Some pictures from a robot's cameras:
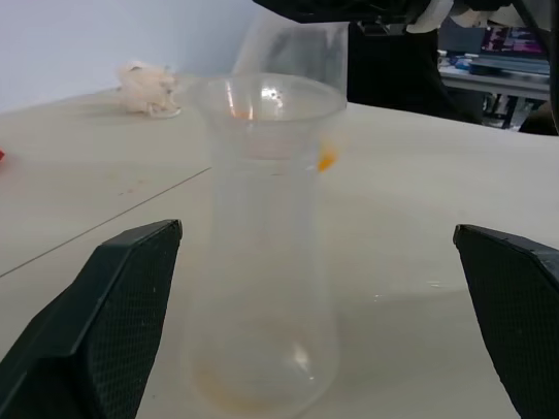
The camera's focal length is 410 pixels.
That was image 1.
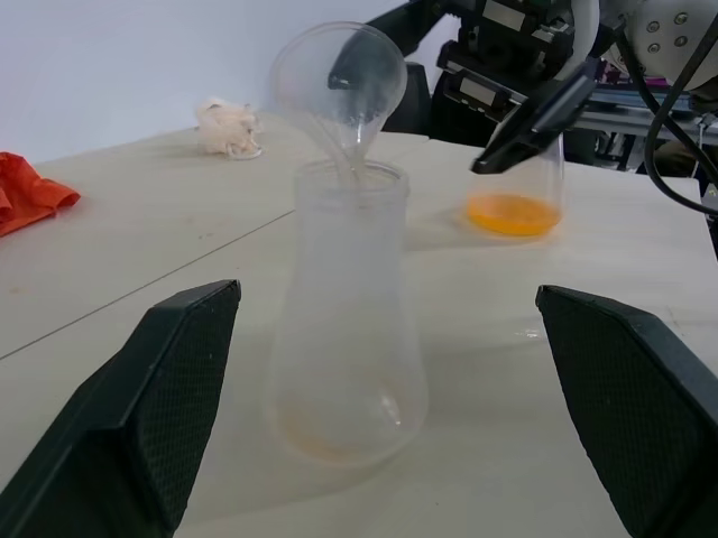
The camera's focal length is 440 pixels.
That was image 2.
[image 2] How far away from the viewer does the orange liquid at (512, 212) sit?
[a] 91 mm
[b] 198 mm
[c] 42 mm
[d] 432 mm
[d]
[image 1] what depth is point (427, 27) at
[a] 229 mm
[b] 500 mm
[a]
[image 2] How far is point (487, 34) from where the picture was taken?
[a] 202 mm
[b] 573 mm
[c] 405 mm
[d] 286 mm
[a]
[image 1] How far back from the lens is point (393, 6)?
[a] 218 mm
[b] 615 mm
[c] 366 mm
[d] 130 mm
[a]
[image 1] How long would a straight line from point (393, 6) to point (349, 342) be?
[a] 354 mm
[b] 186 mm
[b]
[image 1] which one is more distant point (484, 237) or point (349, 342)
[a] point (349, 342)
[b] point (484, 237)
[a]
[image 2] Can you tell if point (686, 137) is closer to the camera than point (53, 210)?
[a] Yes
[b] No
[a]
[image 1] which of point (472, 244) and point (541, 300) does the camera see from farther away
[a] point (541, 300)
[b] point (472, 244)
[b]
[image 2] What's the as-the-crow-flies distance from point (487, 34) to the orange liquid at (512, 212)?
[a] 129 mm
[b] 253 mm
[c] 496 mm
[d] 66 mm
[b]
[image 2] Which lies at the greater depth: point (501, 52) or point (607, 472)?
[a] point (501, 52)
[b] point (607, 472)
[a]
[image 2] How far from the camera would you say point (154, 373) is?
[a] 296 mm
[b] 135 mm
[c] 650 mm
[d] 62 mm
[d]
